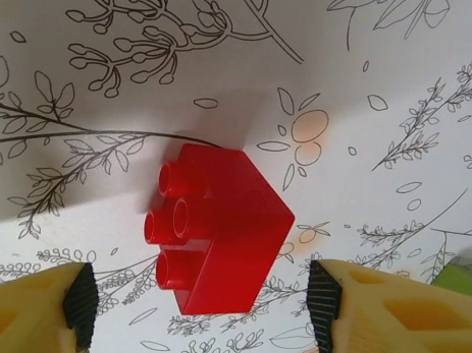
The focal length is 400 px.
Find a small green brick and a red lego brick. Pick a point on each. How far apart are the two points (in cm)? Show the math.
Small green brick: pixel (468, 281), depth ≈ 17.7 cm
Red lego brick: pixel (221, 224), depth ≈ 8.5 cm
Offset across the image ≈ 12.6 cm
Depth offset = 17.7 − 8.5 = 9.2 cm
Distance = √(offset across the image² + depth offset²) = √(12.6² + 9.2²) = 15.6 cm
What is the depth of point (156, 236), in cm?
10.4
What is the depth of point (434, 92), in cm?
13.2
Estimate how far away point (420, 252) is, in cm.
17.4
